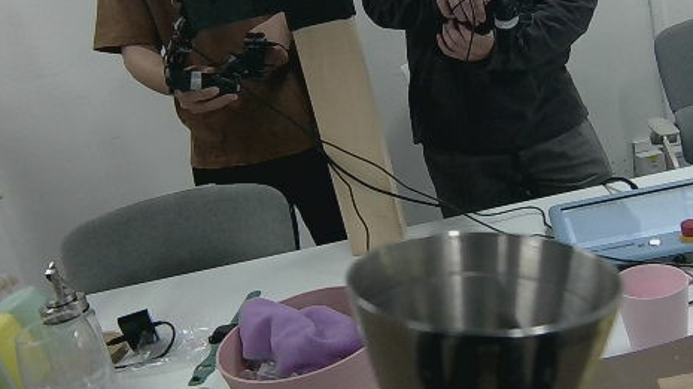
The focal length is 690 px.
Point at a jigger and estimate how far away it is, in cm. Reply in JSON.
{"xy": [446, 330], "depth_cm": 16.8}
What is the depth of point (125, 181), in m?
2.47
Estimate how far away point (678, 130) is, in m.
1.94
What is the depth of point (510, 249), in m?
0.24
